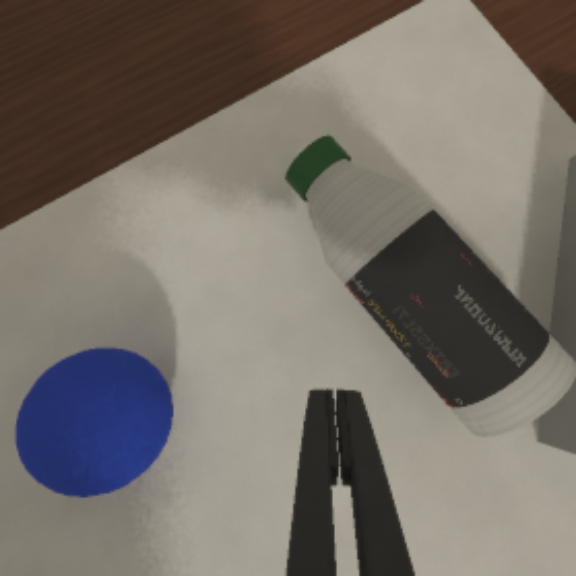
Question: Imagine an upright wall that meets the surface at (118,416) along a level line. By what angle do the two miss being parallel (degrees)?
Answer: 53

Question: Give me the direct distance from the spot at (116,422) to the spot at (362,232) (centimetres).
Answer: 11.6

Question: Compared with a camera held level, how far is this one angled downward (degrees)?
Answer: 80

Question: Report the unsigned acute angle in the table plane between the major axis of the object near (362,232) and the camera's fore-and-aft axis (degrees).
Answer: 40

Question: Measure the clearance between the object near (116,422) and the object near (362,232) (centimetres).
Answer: 8.7

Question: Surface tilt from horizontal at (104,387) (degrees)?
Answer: 38

